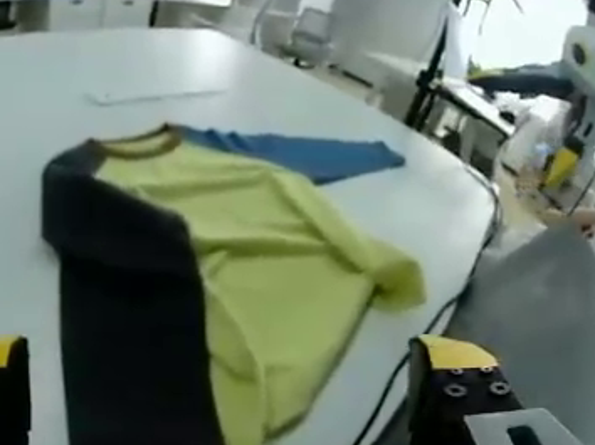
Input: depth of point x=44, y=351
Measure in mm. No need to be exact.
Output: About 189 mm.
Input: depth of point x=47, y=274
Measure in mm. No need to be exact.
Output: About 235 mm.
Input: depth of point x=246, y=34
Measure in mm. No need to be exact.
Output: About 2400 mm.
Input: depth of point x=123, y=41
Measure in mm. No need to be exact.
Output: About 821 mm.
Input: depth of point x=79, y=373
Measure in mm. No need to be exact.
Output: About 189 mm.
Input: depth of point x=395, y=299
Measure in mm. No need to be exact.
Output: About 352 mm.
